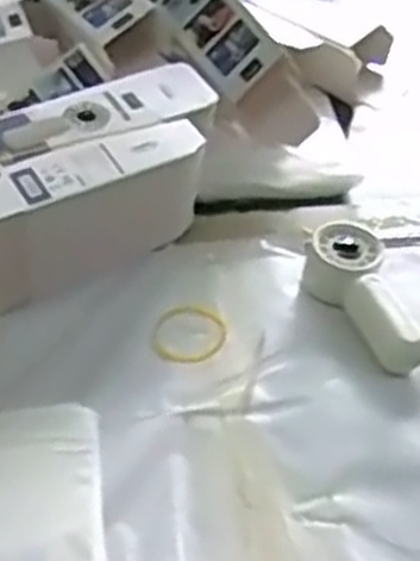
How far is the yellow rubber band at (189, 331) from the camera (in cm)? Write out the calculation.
Edges: (152, 334), (227, 334)
Real span: about 4.8 cm
Apparent span = 227 - 152 = 75 px
Focal length: about 940 px
Depth = focal length * real span / apparent span = 940 * 4.8 / 75 = 60.2 cm
